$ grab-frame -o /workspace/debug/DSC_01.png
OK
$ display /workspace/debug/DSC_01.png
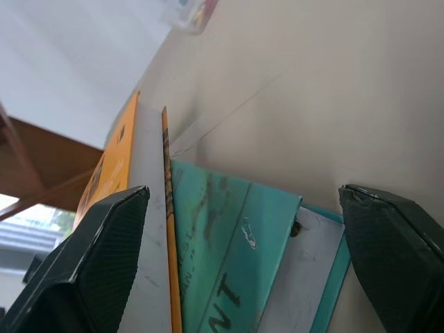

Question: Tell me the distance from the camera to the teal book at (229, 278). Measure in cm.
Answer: 9.6 cm.

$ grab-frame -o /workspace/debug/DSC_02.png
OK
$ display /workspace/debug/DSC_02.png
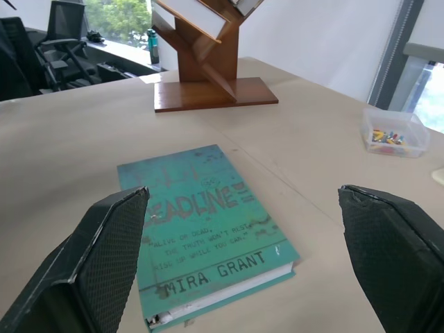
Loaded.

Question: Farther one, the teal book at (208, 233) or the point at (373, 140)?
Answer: The point at (373, 140).

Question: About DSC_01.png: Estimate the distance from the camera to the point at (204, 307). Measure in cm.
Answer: 10.1 cm.

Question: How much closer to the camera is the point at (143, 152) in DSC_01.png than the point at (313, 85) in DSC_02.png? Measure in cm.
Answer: 61.1 cm.

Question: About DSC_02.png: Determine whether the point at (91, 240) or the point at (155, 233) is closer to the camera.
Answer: The point at (91, 240).

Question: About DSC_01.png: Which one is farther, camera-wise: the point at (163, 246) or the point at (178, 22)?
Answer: The point at (178, 22).

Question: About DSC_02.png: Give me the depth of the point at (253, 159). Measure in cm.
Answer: 48.6 cm.

